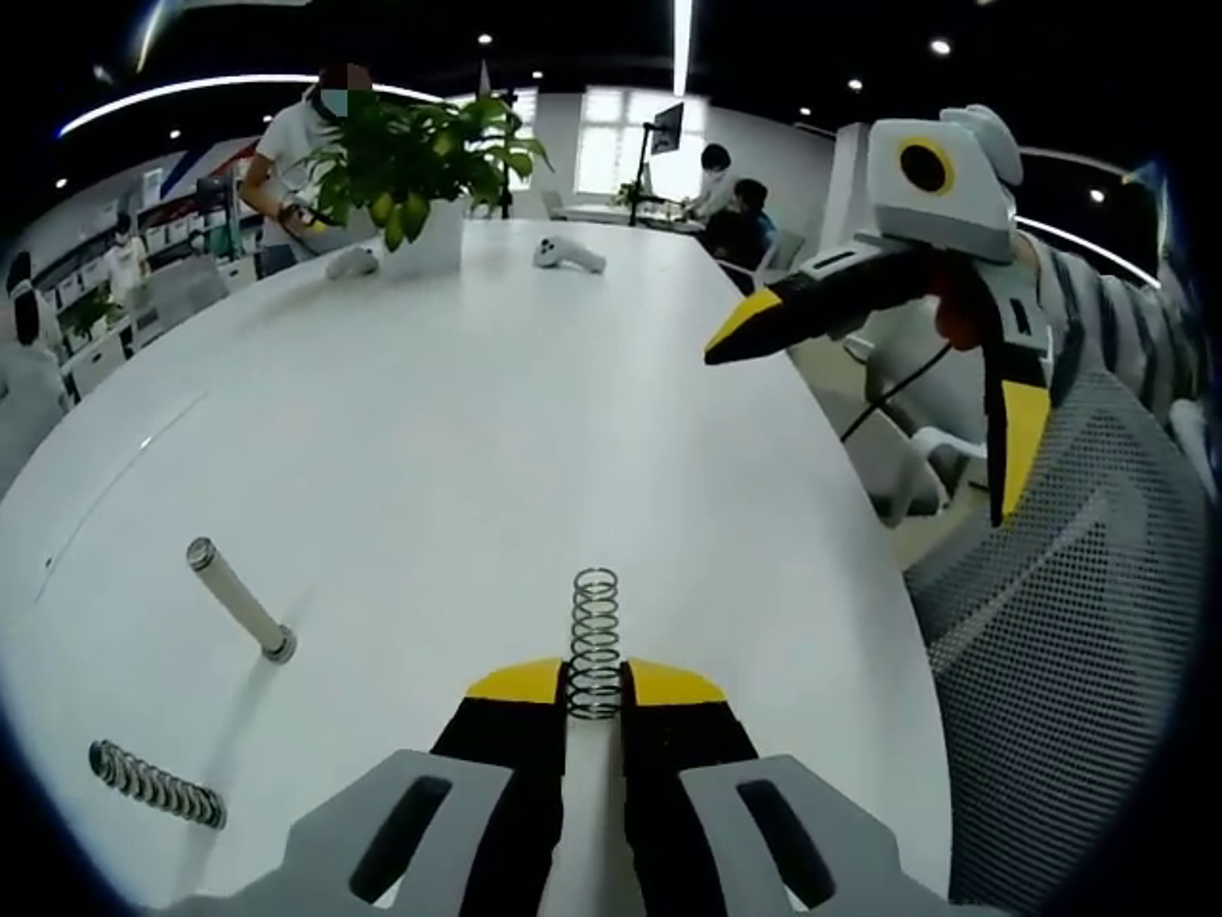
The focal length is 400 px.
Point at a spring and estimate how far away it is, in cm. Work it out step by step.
Location: (596, 621)
Edge pixels: (569, 643), (619, 645)
Apparent size = sqrt((619 - 569)**2 + (645 - 643)**2) = 50 px
Real size ~ 1.8 cm
Distance from the camera = focal length * real size / apparent size = 400 * 1.8 / 50 = 14.4 cm
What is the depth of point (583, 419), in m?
0.25
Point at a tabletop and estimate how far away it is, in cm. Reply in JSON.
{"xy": [573, 381], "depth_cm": 28.7}
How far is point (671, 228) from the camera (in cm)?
260.1
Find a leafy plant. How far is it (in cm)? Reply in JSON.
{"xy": [411, 165], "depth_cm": 39.4}
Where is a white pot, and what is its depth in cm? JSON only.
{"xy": [438, 237], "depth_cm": 52.4}
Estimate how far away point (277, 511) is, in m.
0.16
